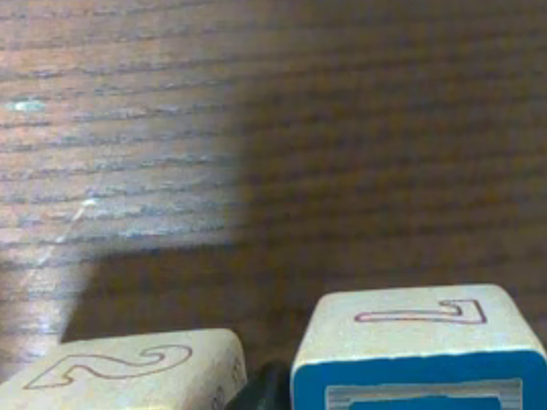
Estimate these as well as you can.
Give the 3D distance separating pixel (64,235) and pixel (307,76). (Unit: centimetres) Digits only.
4.6
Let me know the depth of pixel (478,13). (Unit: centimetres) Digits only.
9.7
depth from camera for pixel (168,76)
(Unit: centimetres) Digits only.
10.7
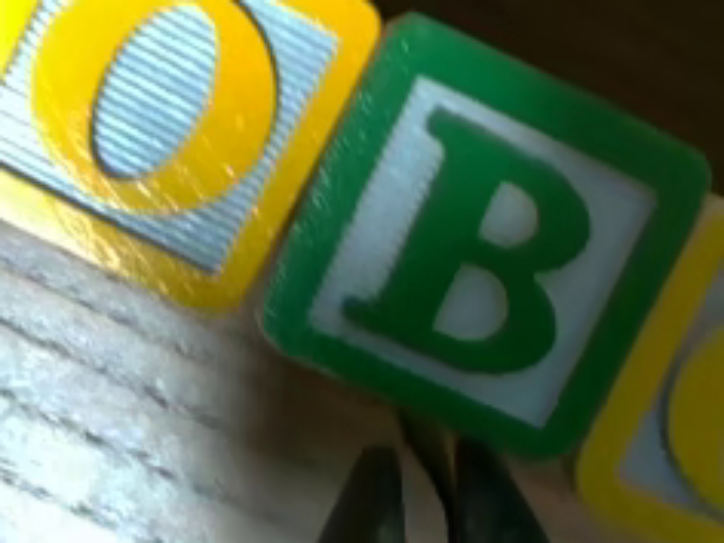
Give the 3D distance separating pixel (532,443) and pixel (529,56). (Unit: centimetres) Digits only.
4.5
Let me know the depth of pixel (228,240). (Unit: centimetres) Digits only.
8.4
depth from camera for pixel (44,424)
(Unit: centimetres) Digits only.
11.8
